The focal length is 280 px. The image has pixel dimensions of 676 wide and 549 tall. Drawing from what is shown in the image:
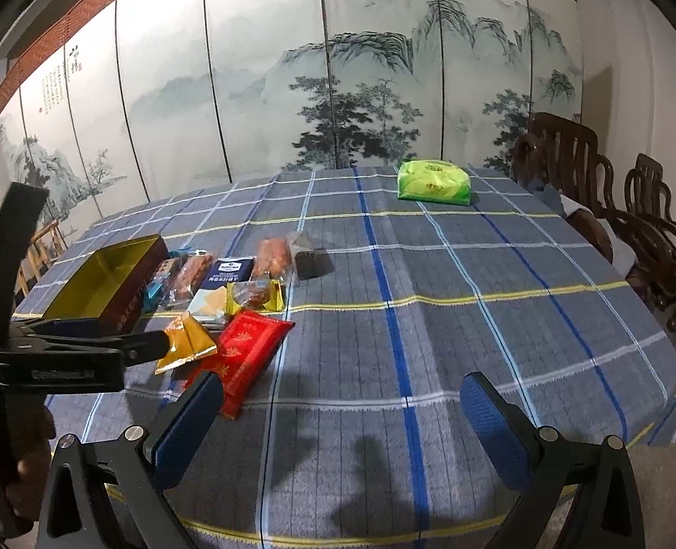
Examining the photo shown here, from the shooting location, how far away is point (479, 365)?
0.216m

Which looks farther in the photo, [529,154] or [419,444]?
[529,154]

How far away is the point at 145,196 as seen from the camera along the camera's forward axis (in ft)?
4.004

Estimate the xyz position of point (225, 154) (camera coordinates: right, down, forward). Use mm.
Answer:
(-513, -557, 1139)

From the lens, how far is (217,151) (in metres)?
1.129

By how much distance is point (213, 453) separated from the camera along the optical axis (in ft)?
0.552

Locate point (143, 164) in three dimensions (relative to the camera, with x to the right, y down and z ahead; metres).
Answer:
(-0.992, -0.581, 1.115)

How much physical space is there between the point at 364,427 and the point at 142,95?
154.1cm

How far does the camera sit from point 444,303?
0.282 m

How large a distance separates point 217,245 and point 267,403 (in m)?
0.302

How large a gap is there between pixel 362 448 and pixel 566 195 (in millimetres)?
1587

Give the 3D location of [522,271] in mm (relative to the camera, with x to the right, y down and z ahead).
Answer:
(243, -7, 315)

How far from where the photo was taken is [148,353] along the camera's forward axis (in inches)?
5.56

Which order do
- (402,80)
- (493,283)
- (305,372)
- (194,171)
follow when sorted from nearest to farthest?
(305,372) → (493,283) → (402,80) → (194,171)

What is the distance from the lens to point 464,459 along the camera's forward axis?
0.500ft

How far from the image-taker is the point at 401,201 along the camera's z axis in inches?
19.78

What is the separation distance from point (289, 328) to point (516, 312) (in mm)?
240

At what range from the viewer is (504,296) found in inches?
11.08

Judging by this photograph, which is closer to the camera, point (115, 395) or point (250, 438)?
point (250, 438)

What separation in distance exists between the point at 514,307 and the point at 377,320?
0.157 meters

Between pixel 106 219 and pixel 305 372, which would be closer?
pixel 305 372

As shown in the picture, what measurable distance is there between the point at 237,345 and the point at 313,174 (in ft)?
1.787

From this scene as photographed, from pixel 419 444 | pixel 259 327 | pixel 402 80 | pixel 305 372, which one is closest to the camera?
pixel 419 444
